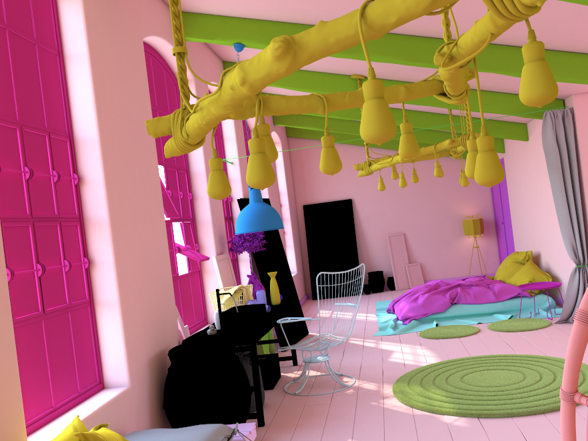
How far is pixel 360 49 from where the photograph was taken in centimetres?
605

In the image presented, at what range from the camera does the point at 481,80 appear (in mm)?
7362

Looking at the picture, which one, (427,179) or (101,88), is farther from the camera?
(427,179)

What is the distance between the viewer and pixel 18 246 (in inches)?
138

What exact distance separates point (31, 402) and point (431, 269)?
11.1 meters

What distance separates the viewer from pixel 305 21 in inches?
238

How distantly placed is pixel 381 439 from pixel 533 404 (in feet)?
4.17

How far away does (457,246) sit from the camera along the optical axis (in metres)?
13.4

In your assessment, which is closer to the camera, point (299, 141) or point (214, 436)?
point (214, 436)

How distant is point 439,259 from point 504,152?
3074 millimetres

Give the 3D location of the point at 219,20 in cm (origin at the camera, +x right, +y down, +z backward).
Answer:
(-78, -210, -626)

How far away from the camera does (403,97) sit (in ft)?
8.95

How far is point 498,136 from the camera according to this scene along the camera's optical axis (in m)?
9.74

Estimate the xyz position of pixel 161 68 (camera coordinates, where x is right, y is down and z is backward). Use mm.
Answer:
(-1421, -1630, -6398)

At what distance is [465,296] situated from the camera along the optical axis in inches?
356

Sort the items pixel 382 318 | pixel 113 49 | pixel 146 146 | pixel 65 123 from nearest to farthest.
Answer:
pixel 65 123
pixel 113 49
pixel 146 146
pixel 382 318

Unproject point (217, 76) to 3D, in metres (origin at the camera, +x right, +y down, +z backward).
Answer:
(-1.02, -1.90, -7.89)

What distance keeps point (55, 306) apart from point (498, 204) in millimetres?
10831

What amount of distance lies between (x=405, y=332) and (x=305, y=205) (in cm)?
589

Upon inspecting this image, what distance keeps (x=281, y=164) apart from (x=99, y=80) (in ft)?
28.4

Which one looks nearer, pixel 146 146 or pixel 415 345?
pixel 146 146

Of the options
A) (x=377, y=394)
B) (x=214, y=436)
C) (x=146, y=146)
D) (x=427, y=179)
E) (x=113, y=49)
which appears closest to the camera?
(x=214, y=436)

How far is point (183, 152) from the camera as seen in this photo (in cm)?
269
